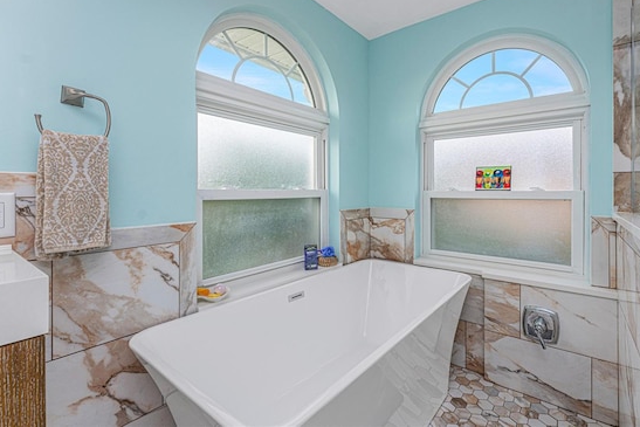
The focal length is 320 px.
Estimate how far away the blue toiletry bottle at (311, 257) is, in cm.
228.3
